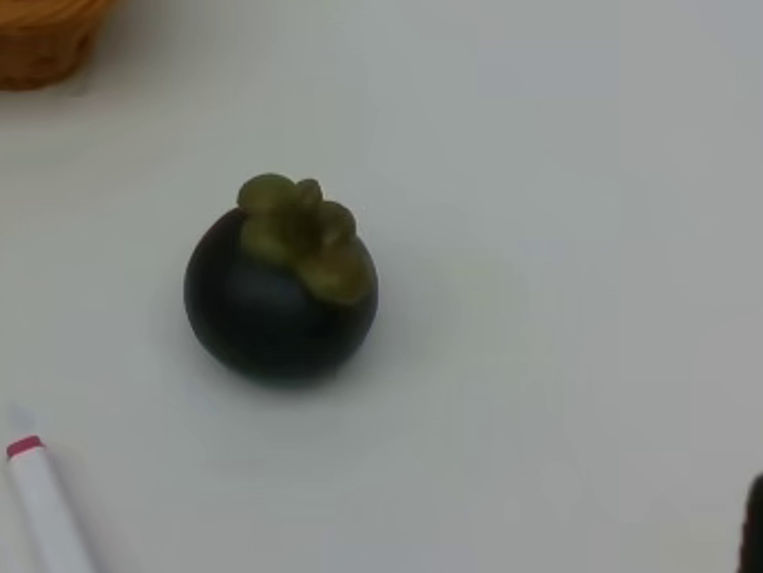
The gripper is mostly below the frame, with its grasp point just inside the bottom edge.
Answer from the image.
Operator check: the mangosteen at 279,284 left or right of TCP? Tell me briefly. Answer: Right, judging by the image.
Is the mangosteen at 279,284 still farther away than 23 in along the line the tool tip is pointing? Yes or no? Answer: no
